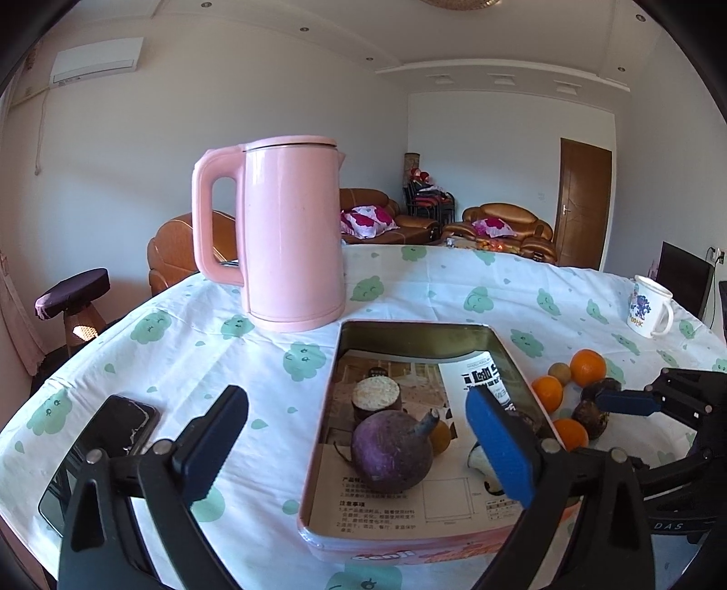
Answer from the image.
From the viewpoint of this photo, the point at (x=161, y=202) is 167.4 centimeters away.
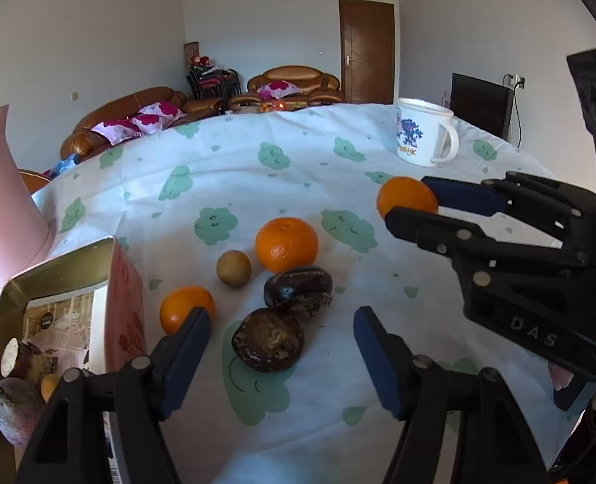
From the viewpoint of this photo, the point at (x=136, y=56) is 218.3 centimeters away.
